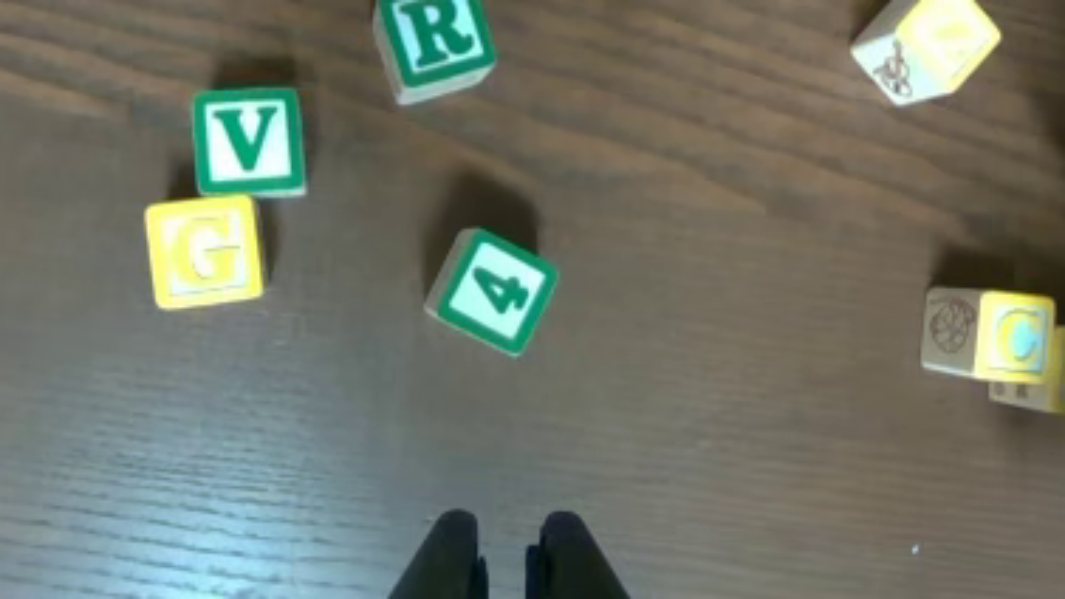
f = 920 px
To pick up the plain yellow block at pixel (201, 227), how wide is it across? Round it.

0.03 metres

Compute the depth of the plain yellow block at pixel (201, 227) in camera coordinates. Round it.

0.26 metres

